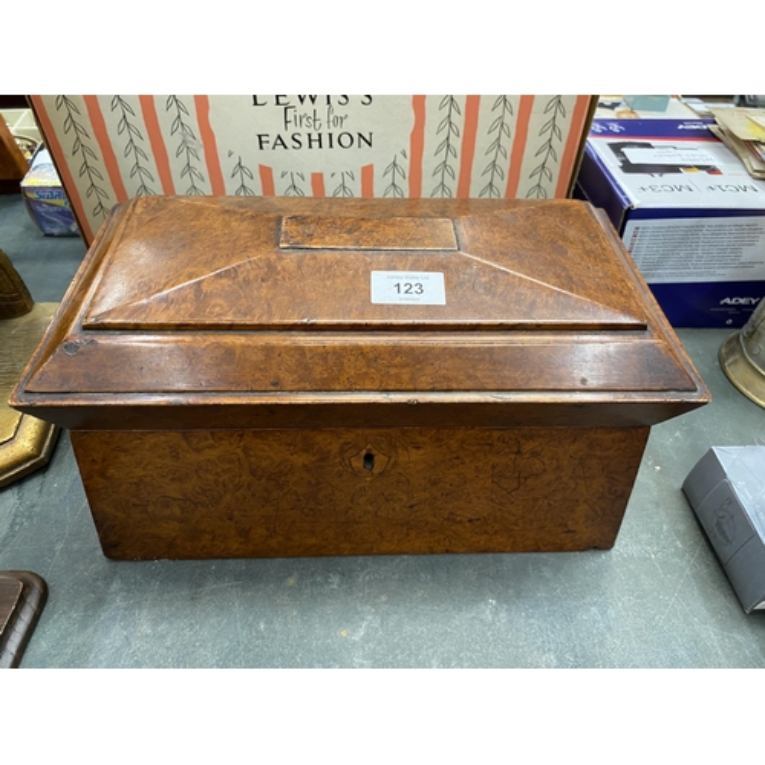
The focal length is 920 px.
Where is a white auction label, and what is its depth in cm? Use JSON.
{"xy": [409, 288], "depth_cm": 47.5}
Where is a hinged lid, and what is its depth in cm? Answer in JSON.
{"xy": [357, 308], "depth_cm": 46.5}
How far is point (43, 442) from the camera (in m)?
0.588
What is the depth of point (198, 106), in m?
0.609
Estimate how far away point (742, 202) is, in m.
0.648
